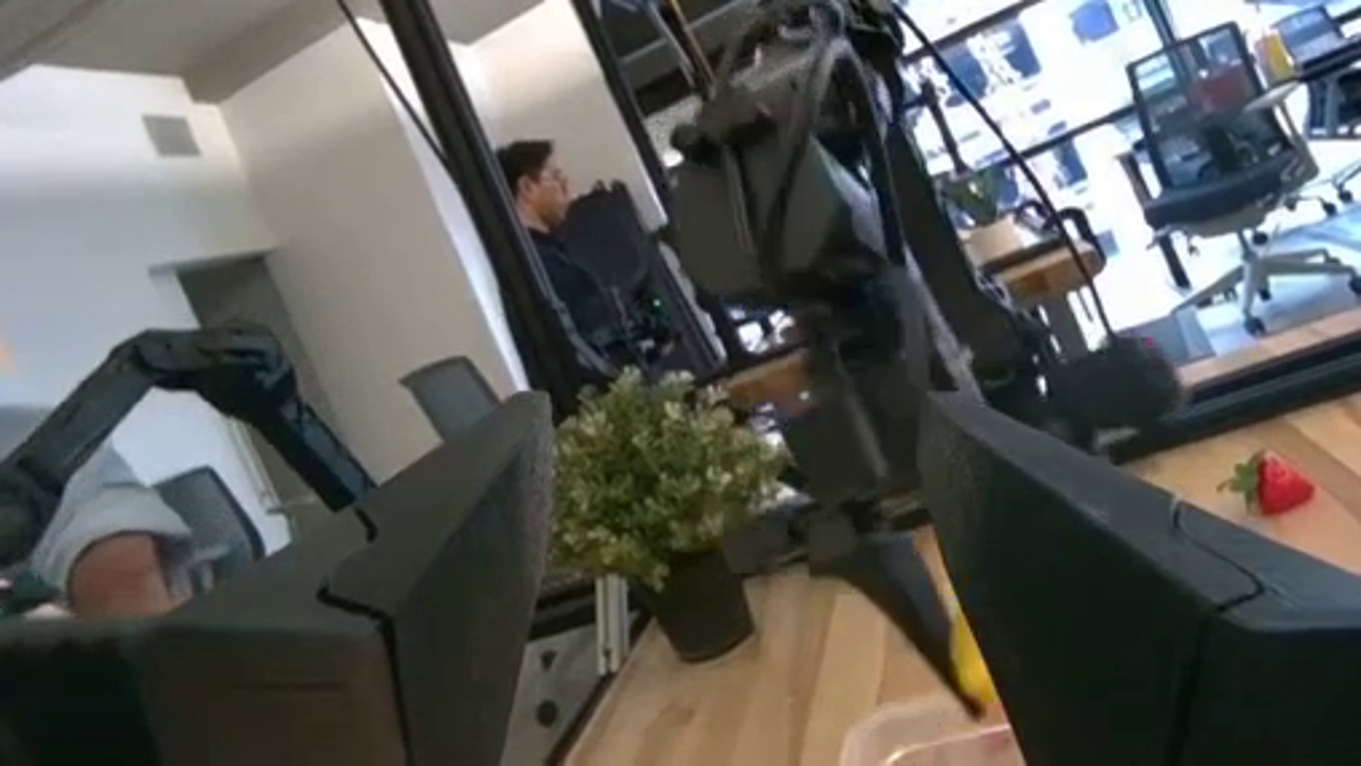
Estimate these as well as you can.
So how far is the leafy green plant at pixel x=665, y=470 from the red toy strawberry at pixel x=1265, y=480?
Measured in 3D, the distance from the leafy green plant at pixel x=665, y=470 to the red toy strawberry at pixel x=1265, y=480 is 38.3 cm.

Along the viewing direction, how far away is the red toy strawberry?
The distance between the camera and the red toy strawberry comes out to 53.3 cm.

What's the actual width across the leafy green plant at pixel x=665, y=470?
To fit around the leafy green plant at pixel x=665, y=470, the fingers should spread 17.0 cm.

